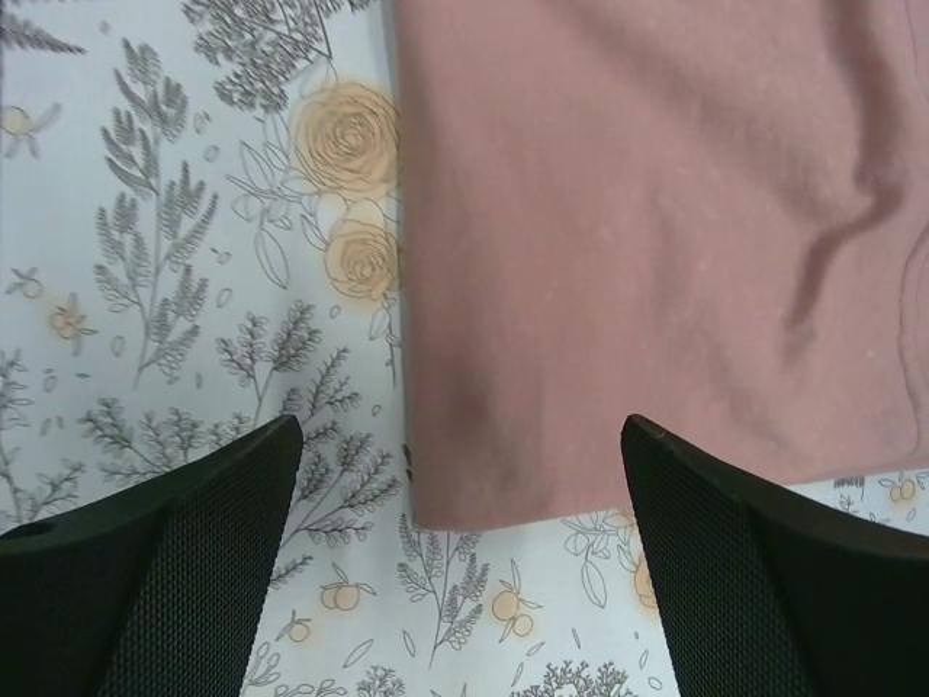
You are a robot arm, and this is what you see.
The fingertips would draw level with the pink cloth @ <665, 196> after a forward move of 0.095 m.
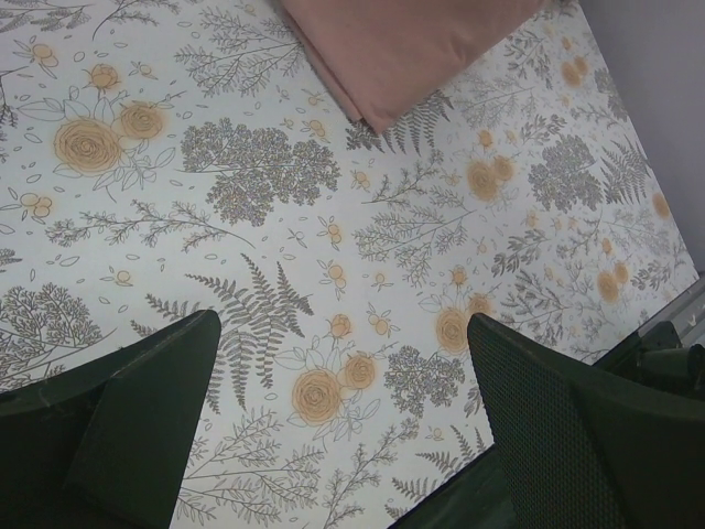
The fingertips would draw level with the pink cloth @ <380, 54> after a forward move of 0.321 m.
